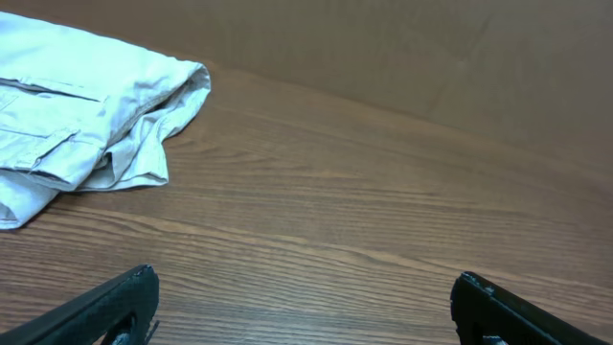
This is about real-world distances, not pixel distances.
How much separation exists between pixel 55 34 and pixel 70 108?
0.578ft

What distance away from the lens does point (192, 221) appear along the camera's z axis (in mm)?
271

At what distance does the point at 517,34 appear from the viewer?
54.6 cm

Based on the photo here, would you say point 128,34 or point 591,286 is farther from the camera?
point 128,34

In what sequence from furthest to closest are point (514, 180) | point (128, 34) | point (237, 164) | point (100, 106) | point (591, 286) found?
1. point (514, 180)
2. point (128, 34)
3. point (591, 286)
4. point (237, 164)
5. point (100, 106)

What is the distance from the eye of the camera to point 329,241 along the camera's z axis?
0.303 meters

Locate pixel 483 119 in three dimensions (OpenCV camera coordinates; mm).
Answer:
(373, -115, 657)

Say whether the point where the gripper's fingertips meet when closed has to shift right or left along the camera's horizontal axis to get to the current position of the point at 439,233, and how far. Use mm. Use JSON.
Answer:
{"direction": "right", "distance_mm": 157}

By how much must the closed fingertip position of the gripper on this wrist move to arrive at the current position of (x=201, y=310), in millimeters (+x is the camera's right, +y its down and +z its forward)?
(-73, 62, 121)

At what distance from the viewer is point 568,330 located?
61 millimetres

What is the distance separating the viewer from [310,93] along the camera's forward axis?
572 millimetres

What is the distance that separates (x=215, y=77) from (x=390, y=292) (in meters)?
0.409

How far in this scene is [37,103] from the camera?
27.7 centimetres

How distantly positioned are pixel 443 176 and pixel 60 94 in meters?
0.493

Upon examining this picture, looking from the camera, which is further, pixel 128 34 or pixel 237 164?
pixel 128 34

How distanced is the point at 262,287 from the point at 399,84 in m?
0.486

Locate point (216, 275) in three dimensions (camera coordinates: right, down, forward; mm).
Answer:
(-70, 79, 239)

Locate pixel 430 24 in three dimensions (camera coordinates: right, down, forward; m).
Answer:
(0.210, -0.255, 0.528)

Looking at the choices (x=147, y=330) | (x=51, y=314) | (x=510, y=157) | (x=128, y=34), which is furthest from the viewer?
(x=510, y=157)

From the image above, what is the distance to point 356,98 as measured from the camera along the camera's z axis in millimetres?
609

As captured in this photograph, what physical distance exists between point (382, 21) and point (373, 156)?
9.44 inches

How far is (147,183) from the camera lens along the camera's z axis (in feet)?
0.925

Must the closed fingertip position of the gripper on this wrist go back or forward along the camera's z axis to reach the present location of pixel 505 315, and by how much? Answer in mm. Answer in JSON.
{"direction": "back", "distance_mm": 24}

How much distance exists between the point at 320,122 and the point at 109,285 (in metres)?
0.438

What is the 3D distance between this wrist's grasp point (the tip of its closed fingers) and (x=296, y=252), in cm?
18.9

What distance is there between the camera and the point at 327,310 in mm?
246

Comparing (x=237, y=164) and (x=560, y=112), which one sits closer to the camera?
(x=237, y=164)
